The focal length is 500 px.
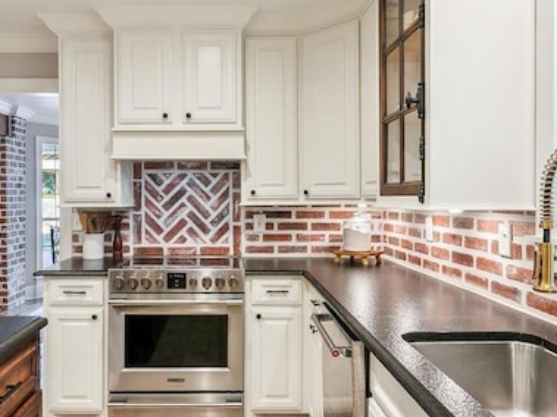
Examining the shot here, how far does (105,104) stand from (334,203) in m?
1.57

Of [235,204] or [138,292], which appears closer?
[138,292]

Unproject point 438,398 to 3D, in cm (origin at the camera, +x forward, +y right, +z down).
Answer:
(103, 32, 38)

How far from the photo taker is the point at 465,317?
169cm

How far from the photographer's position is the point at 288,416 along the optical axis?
296cm

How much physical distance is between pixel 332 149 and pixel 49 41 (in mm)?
2084

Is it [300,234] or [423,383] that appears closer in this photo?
[423,383]

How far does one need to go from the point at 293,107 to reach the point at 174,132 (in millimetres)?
758

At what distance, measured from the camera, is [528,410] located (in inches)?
57.1

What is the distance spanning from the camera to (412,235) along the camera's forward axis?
112 inches

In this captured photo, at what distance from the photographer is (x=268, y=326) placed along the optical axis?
113 inches

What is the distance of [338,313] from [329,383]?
0.38 metres

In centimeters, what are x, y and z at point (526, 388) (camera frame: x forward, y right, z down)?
(147, 70, 51)

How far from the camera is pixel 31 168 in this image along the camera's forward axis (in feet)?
20.3

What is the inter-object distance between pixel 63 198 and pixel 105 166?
32cm

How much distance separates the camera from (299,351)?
2.89m

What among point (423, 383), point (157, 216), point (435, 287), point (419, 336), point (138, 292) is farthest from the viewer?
point (157, 216)

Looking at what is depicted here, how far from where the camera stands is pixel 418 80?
6.10 ft

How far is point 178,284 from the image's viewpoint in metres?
2.79

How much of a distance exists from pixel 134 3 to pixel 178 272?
1.57 metres

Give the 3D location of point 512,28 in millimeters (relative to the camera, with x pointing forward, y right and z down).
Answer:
(1710, 763, -592)

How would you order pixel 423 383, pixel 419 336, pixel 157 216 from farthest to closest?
pixel 157 216 → pixel 419 336 → pixel 423 383

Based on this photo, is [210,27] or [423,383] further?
[210,27]
